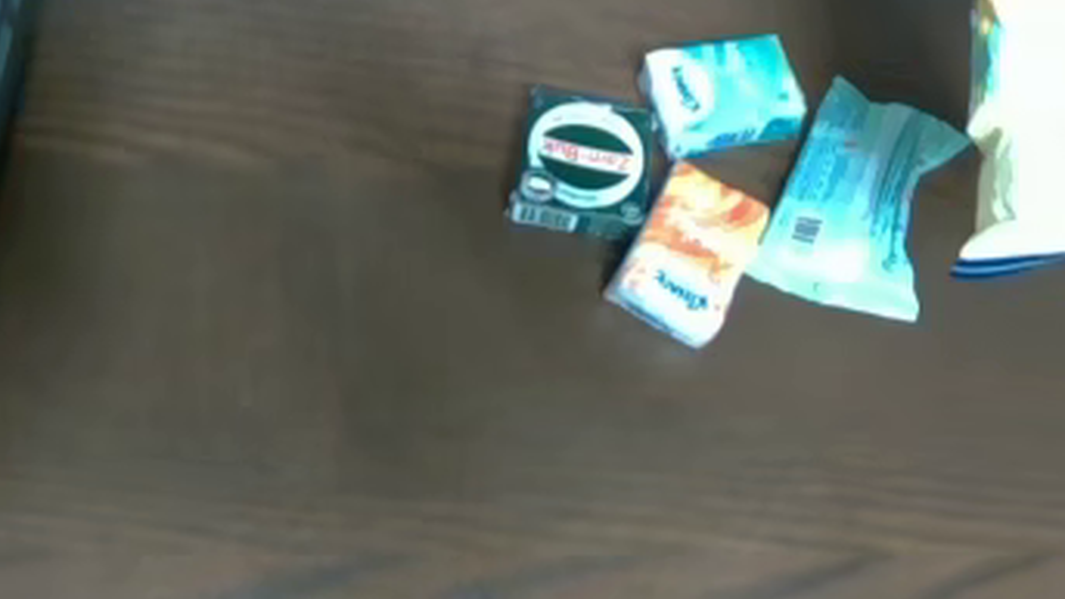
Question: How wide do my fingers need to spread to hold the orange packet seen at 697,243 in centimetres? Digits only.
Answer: 4.9

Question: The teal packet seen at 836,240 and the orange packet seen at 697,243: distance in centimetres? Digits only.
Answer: 6.8

